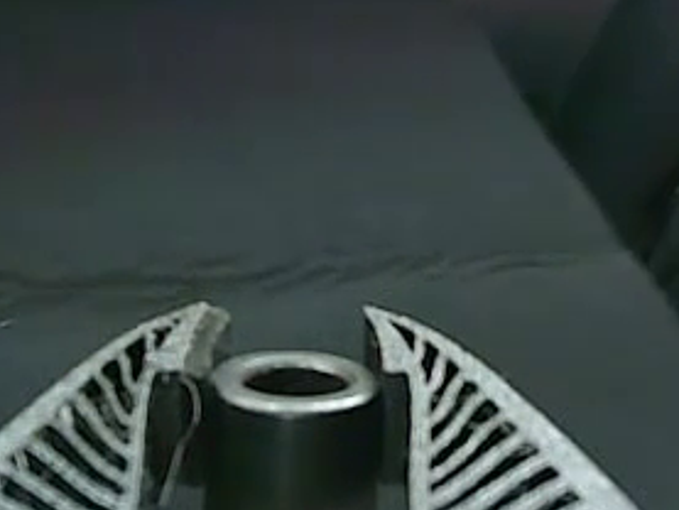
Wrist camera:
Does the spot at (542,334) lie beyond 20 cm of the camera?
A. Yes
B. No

A

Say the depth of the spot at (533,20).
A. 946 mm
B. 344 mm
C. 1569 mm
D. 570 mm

A

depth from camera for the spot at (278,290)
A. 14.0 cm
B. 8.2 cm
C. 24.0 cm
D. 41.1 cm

D

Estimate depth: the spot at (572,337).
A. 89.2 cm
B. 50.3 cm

B

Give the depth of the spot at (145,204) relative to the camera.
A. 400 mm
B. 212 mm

A

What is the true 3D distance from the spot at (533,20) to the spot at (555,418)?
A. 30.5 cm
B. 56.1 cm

B

